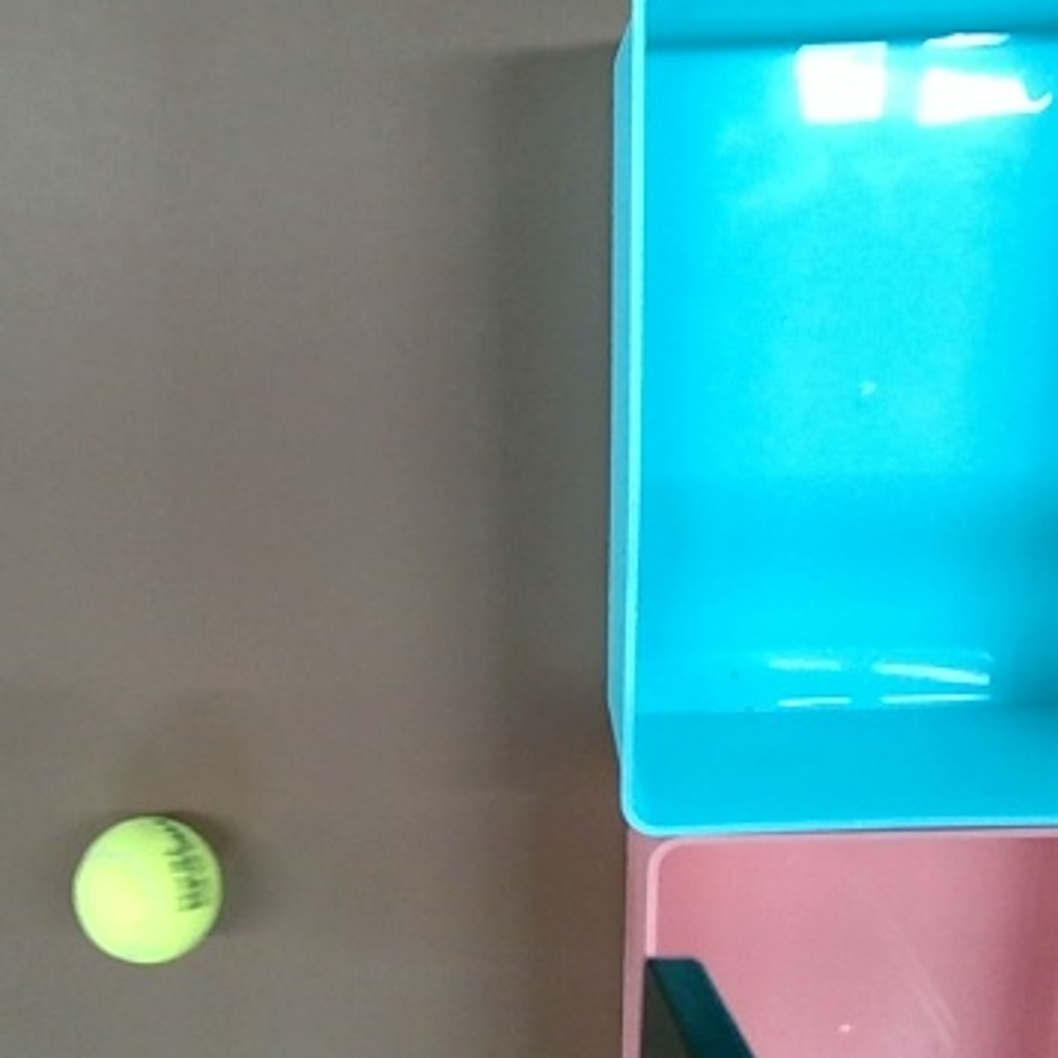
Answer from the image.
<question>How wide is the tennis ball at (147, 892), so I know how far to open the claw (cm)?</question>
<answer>Around 6.7 centimeters across.</answer>
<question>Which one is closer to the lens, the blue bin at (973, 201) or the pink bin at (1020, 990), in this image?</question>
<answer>It looks like the blue bin is nearer.</answer>
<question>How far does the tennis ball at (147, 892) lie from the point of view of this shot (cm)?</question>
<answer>Somewhere near 52.2 centimeters.</answer>
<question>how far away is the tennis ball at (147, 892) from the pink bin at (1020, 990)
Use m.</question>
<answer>approx 0.434 meters</answer>
